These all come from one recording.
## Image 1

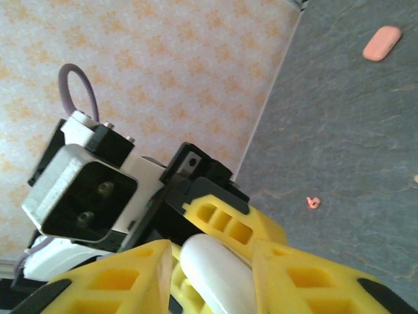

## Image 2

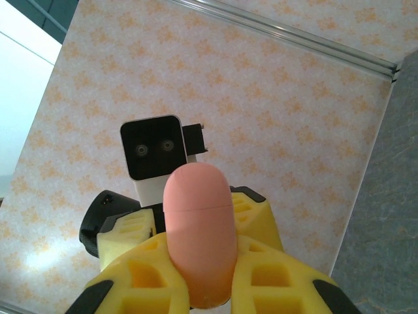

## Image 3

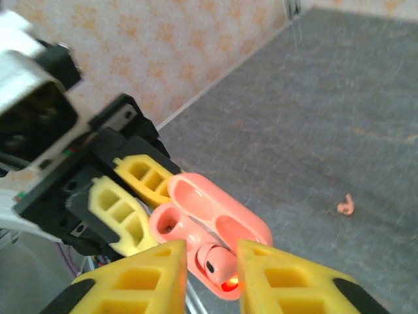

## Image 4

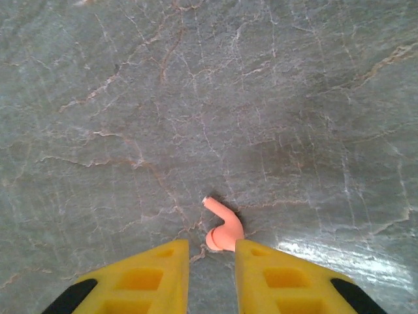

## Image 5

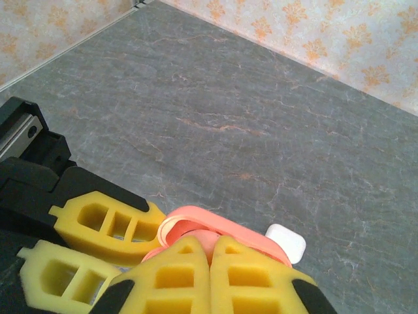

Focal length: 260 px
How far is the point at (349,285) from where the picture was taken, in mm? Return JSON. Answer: {"value_mm": 363}
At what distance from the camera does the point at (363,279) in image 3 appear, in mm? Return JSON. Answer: {"value_mm": 326}
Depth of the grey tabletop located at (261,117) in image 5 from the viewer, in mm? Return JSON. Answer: {"value_mm": 526}
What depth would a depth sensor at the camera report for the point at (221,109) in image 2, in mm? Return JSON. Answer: {"value_mm": 753}
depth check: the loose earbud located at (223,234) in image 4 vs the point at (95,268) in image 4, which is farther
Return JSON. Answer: {"value": "point at (95,268) in image 4"}
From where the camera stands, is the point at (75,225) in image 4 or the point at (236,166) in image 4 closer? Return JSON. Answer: {"value": "point at (236,166) in image 4"}
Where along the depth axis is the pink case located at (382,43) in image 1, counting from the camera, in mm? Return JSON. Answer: {"value_mm": 452}
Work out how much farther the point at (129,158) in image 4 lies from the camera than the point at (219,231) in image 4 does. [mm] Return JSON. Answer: {"value_mm": 26}
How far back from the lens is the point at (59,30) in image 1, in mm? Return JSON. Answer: {"value_mm": 606}
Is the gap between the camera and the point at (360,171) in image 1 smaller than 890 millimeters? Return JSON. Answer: {"value": true}
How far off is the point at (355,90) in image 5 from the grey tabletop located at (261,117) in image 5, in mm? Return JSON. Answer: {"value_mm": 238}
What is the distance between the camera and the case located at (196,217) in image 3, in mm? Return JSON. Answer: {"value_mm": 129}
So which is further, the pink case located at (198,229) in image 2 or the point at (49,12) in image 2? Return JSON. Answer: {"value": "point at (49,12) in image 2"}
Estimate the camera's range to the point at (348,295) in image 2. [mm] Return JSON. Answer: {"value_mm": 559}
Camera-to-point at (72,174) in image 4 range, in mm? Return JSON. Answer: {"value_mm": 187}
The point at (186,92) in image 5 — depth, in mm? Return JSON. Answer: {"value_mm": 561}
